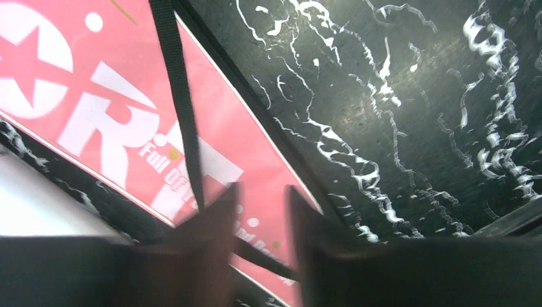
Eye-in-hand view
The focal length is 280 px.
The distance from the camera to the spot at (180, 59) is 10 in.
The spot at (100, 229) has a depth from the camera of 12 in.
The z-distance from the camera to the spot at (253, 234) is 12 in.
Relative to the camera, the spot at (438, 56) sits at a depth of 10 in.
The distance from the camera to the spot at (170, 143) is 11 in.
The depth of the spot at (461, 174) is 11 in.
